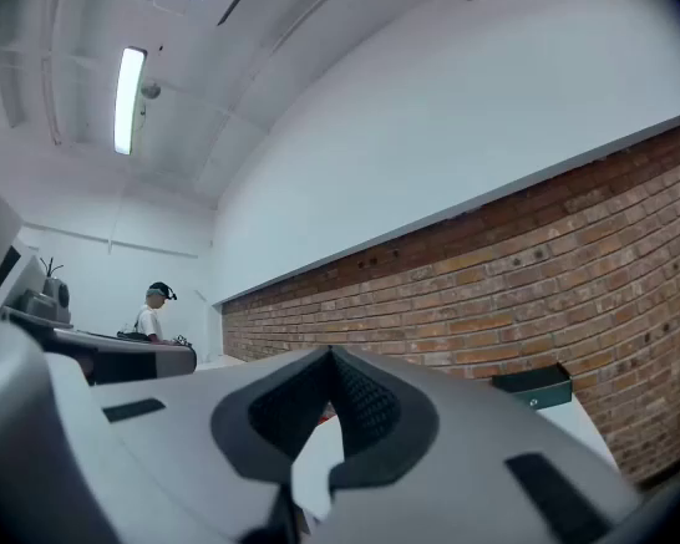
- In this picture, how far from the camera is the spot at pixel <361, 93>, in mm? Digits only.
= 878
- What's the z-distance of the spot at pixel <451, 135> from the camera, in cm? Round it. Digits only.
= 56
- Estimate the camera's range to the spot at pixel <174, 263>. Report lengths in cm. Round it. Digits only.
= 223
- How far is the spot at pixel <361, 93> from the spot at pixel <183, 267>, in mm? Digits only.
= 3067
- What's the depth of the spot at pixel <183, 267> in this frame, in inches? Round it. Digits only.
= 91
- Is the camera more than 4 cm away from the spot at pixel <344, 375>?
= yep
